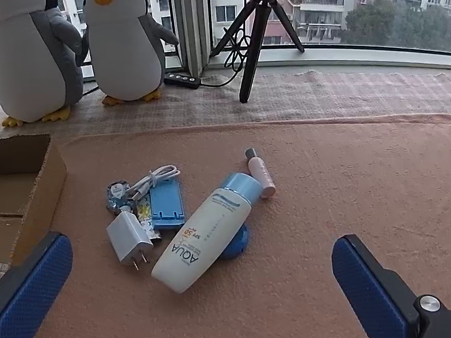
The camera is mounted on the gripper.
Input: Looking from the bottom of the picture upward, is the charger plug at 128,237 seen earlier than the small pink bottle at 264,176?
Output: Yes.
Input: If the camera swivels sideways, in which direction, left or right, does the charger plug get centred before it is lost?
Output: Left.
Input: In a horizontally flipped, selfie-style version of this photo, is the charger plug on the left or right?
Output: Right.
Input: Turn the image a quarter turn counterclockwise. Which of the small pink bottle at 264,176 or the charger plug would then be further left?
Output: The small pink bottle.
